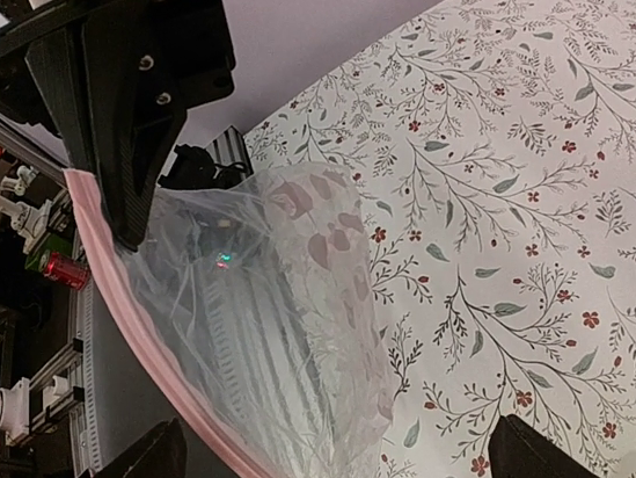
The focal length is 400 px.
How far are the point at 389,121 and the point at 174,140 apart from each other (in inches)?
17.03

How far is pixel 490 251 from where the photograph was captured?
0.38 meters

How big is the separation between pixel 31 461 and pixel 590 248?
11.422ft

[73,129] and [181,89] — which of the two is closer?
[73,129]

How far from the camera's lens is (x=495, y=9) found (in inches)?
20.76

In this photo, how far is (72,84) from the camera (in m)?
0.10

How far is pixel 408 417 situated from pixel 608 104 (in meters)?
0.42

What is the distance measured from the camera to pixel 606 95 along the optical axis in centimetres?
37.2

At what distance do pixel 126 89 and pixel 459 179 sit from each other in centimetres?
39.8

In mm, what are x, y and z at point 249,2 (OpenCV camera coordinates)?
(-116, -391, 572)

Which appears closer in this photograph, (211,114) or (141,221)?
(141,221)

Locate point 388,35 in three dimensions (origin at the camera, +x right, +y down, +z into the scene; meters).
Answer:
(0.123, -0.360, 0.630)

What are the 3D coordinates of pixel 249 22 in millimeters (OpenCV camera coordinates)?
(-119, -367, 599)

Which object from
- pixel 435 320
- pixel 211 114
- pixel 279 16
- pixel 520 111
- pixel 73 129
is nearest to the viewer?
pixel 73 129

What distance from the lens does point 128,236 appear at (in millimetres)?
111

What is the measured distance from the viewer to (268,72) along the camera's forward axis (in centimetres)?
67.9

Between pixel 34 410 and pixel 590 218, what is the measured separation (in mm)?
1145

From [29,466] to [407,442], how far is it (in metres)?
3.24

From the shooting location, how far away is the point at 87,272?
2.693 ft

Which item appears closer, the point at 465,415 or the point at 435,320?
the point at 465,415

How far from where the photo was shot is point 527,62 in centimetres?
45.4

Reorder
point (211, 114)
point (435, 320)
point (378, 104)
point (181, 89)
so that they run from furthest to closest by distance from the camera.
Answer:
point (211, 114) > point (378, 104) > point (435, 320) > point (181, 89)

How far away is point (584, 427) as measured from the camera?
0.860ft
